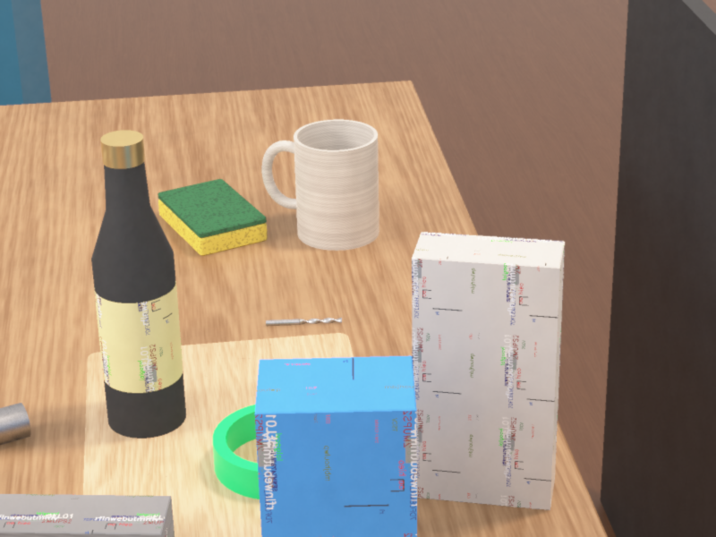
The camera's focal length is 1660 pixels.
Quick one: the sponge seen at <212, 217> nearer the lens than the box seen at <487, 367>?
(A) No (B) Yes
(A) No
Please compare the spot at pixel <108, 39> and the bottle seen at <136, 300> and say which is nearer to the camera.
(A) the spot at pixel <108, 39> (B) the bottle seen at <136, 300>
(B) the bottle seen at <136, 300>
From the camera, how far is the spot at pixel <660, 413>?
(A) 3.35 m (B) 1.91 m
(B) 1.91 m
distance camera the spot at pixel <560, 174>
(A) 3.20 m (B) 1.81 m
(A) 3.20 m
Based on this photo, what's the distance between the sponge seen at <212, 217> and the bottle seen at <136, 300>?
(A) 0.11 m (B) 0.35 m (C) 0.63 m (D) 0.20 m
(B) 0.35 m
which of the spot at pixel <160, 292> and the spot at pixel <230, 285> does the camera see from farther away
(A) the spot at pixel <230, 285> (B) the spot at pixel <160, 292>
(A) the spot at pixel <230, 285>
